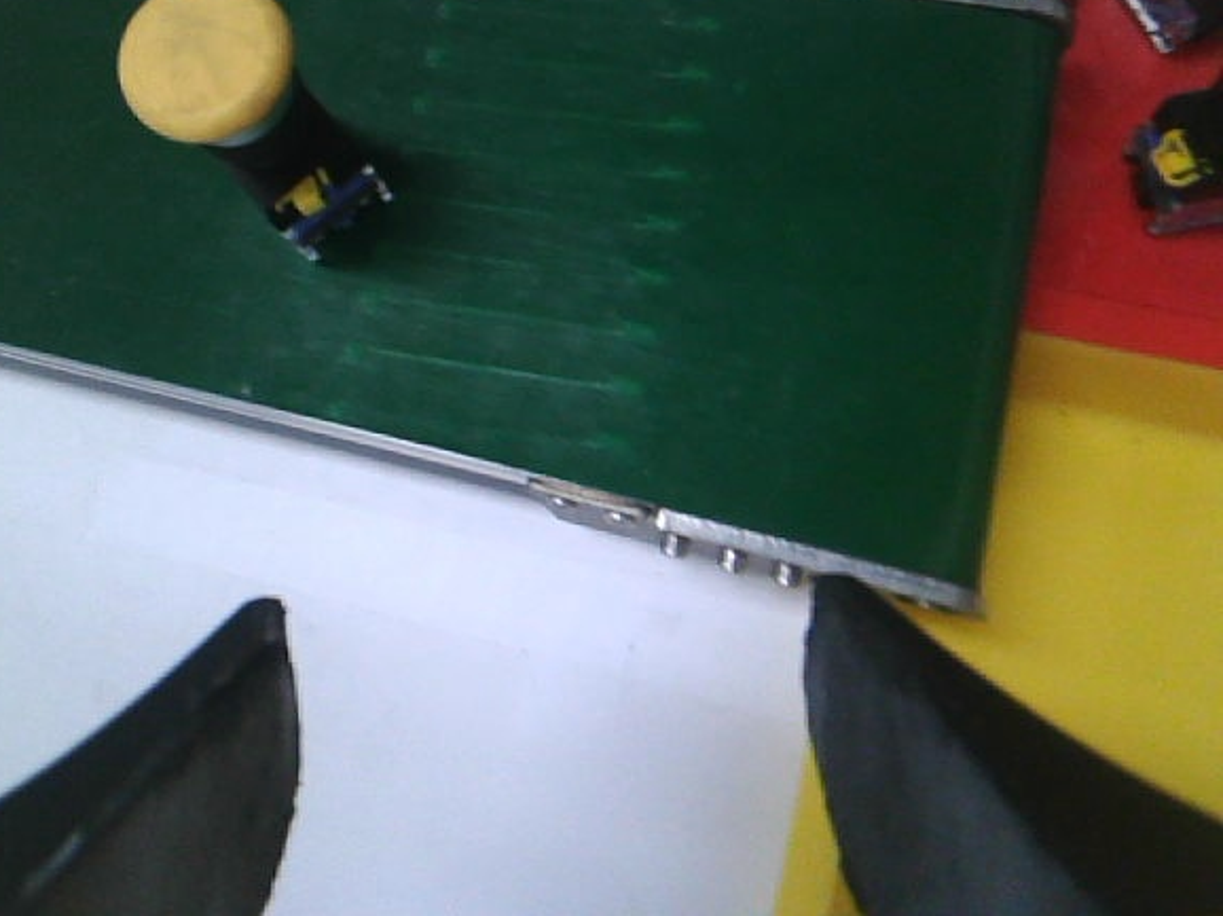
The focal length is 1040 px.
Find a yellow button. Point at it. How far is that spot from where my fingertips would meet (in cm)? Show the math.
Where the fingertips would meet: at (565, 669), depth ≈ 11.7 cm
Yellow button: at (204, 53), depth ≈ 21.8 cm
Forward = object depth - fingertip depth = 21.8 - 11.7 = 10.1 cm
Right of the fingertips ≈ -7.3 cm
Down from the fingertips ≈ -10.1 cm
Total distance = √(forward² + right² + down²) = √(10.1² + (-7.3)² + (-10.1)²) = 16.0 cm
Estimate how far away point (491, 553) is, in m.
0.335
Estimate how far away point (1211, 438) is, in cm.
31.1
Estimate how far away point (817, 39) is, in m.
0.284
